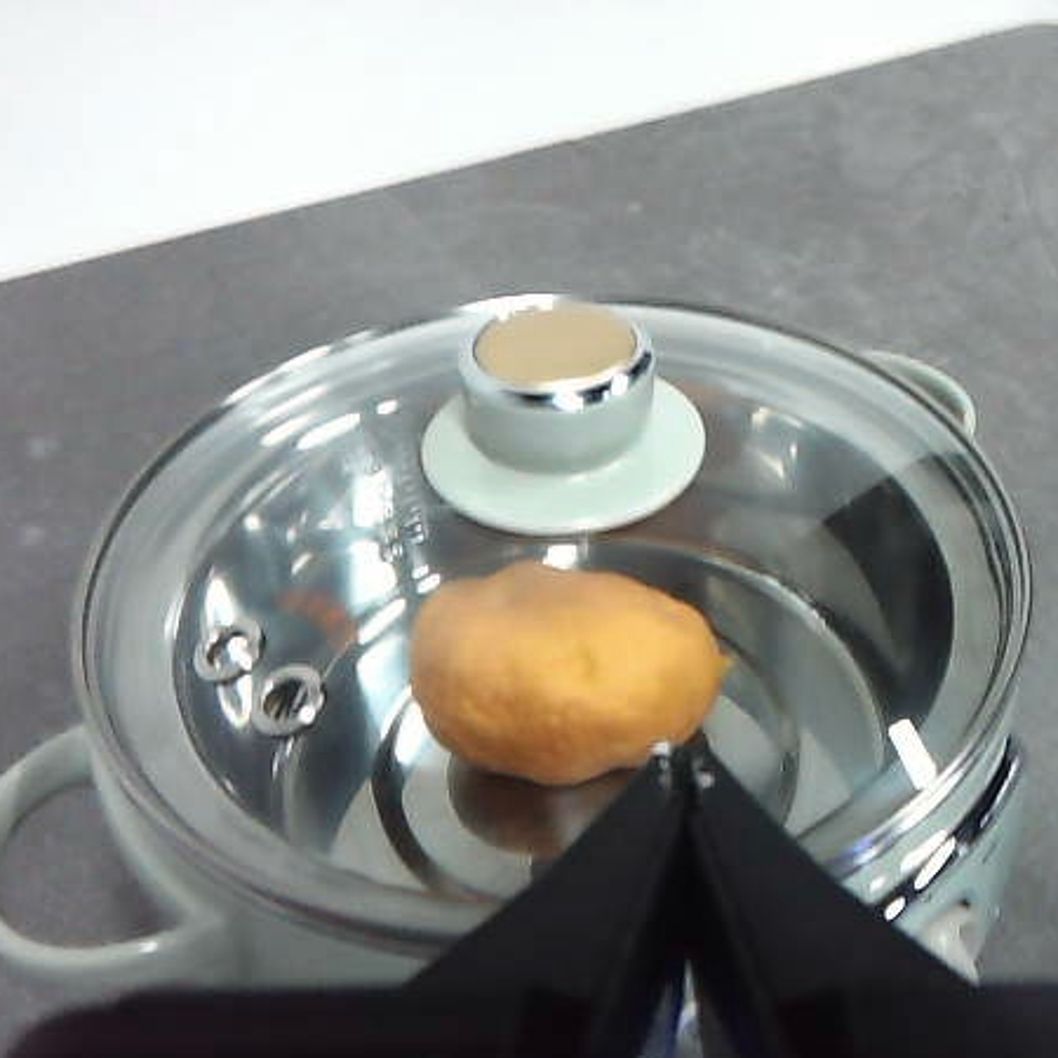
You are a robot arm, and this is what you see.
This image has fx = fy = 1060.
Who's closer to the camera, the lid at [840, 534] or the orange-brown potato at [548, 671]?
The orange-brown potato.
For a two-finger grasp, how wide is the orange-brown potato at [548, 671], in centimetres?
5.2 centimetres.
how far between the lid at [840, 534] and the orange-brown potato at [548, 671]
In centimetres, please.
11.9 centimetres.
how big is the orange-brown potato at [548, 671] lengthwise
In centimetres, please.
7.6 centimetres.
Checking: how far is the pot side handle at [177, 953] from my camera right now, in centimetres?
21.8 centimetres.
